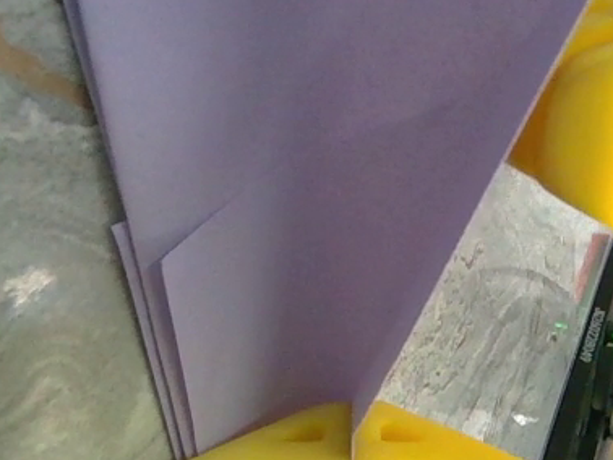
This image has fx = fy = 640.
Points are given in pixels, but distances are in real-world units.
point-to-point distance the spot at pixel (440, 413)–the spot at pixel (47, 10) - 5.3 inches
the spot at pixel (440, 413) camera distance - 6.3 inches
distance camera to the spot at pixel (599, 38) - 2.6 inches
